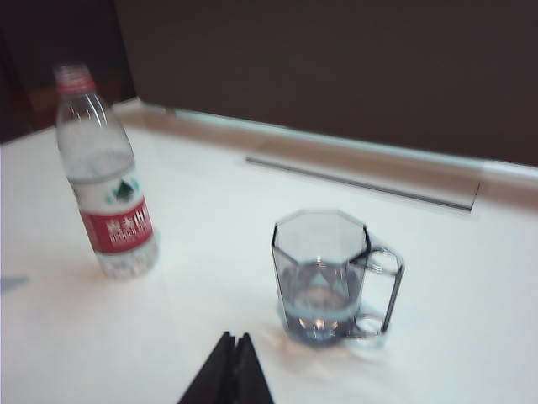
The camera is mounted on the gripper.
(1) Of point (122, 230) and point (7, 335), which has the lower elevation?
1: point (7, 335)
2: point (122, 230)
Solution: 1
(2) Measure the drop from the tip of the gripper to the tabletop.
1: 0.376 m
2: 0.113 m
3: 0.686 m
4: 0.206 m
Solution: 4
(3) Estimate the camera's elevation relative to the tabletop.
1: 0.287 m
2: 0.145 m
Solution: 1
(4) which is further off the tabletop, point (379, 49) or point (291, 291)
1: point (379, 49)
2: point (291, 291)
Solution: 1
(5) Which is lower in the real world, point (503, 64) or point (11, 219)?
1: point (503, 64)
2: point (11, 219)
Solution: 2
